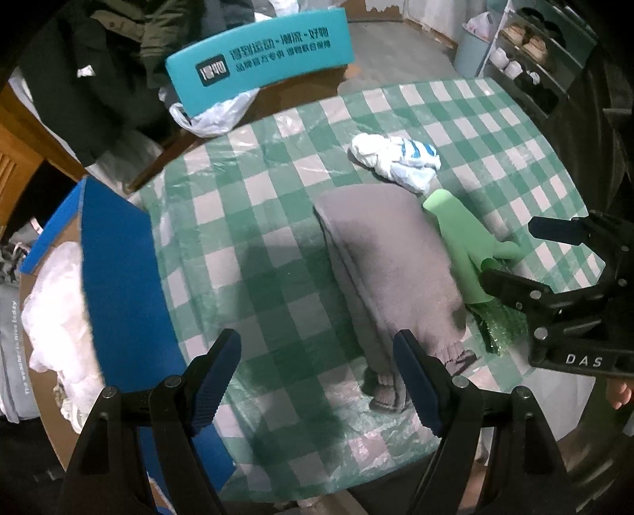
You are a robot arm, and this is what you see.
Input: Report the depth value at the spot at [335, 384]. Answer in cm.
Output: 19.4 cm.
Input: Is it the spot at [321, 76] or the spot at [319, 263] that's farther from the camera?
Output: The spot at [321, 76].
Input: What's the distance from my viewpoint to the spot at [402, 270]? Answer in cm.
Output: 17.5 cm.
